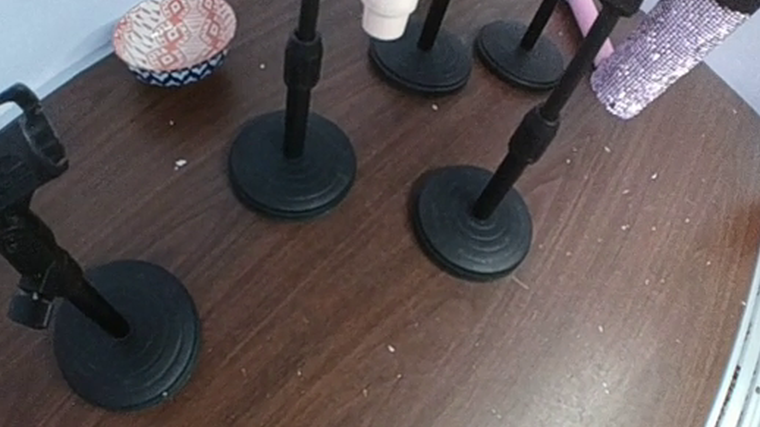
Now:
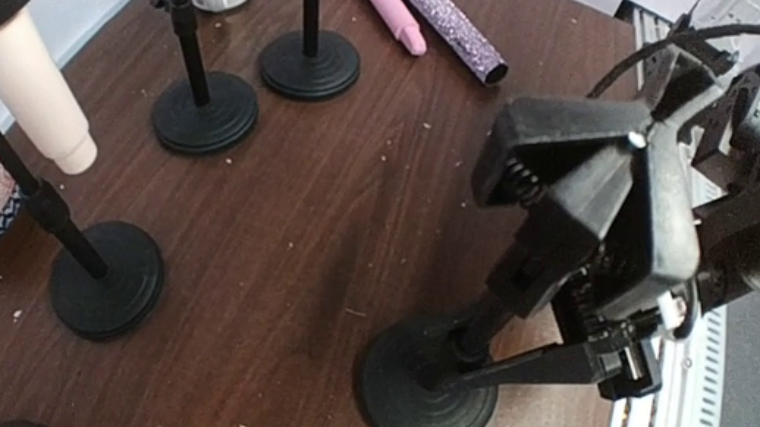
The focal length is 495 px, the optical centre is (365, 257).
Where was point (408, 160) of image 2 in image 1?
[588, 171]
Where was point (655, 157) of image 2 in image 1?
moved
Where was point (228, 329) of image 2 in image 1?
[402, 253]
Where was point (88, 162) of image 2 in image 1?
[397, 35]
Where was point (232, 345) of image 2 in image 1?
[402, 269]
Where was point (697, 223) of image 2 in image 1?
out of view
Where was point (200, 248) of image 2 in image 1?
[392, 172]
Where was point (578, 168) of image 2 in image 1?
moved
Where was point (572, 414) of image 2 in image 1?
out of view
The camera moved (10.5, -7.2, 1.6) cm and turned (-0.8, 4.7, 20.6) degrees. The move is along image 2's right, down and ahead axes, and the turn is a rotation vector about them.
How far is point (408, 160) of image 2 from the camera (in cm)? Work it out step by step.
Match in image 1: (588, 171)
Lens distortion: too large to triangulate
Estimated depth ≈ 48.1 cm
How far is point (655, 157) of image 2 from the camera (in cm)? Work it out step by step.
Match in image 1: it moved, so can't triangulate
Estimated depth ≈ 11.9 cm
